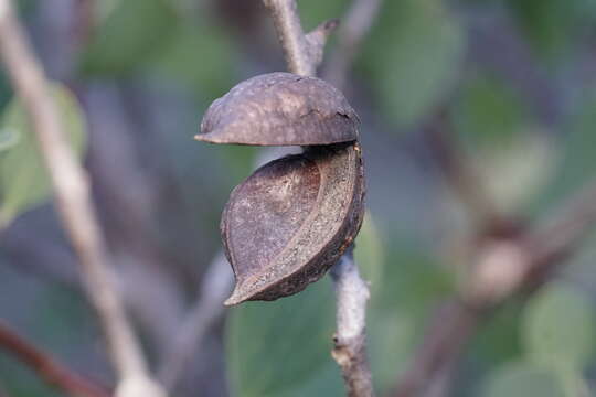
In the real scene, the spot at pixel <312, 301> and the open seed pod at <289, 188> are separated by 3.9 cm, point to point.
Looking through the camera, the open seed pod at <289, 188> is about 17.9 cm away.
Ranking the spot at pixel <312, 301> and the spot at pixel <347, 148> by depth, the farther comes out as the spot at pixel <312, 301>.
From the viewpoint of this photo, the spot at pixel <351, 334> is 18.2 cm away.
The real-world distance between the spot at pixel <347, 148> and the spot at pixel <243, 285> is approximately 2.3 cm.
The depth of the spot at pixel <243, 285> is 17.5 cm.
